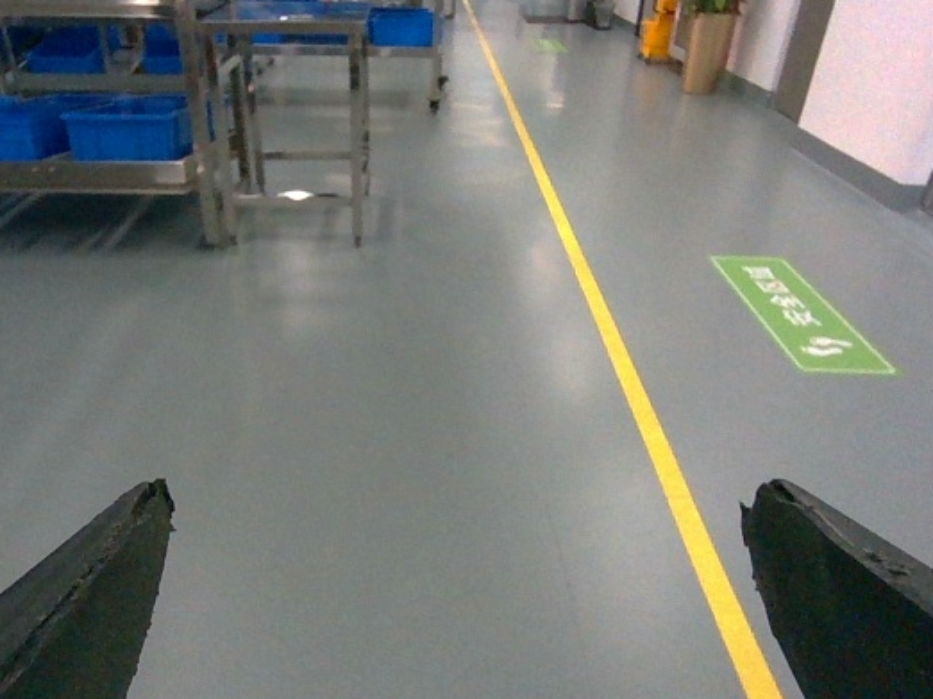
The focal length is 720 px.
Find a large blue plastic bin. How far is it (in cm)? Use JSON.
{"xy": [124, 129], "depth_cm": 234.9}
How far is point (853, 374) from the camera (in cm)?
193.3
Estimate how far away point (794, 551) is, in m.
0.090
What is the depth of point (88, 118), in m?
2.337
